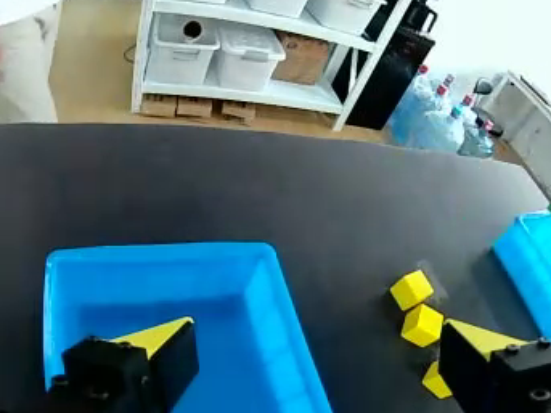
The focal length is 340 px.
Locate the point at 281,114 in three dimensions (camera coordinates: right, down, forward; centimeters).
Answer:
(2.8, -48.7, 175.9)

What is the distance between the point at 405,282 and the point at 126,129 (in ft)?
1.21

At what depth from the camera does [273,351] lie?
24.7cm

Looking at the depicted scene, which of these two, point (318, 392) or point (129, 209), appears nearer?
point (318, 392)

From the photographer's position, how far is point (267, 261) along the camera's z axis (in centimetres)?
25.3

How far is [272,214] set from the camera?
0.37 m

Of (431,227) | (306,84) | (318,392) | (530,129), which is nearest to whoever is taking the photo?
(318,392)

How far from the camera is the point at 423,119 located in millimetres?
1714

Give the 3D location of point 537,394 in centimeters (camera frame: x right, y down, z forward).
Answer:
(5.8, 4.4, 5.1)

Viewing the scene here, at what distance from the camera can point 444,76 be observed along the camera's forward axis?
236.0 cm

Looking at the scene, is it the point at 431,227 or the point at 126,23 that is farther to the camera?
the point at 126,23

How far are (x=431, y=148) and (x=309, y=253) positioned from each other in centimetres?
158.0

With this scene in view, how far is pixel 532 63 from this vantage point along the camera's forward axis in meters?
2.30

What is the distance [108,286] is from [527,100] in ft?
11.39

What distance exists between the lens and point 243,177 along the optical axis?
15.50 inches

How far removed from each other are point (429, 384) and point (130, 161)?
0.40 m

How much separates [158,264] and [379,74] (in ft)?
5.69

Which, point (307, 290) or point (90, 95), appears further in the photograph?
point (90, 95)

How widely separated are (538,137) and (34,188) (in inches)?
136.79

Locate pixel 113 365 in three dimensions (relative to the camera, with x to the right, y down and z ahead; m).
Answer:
(-0.039, 0.036, 0.066)

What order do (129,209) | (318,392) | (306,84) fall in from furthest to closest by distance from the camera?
1. (306,84)
2. (129,209)
3. (318,392)

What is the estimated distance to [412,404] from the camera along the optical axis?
267 mm

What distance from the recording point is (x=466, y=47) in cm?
217.9
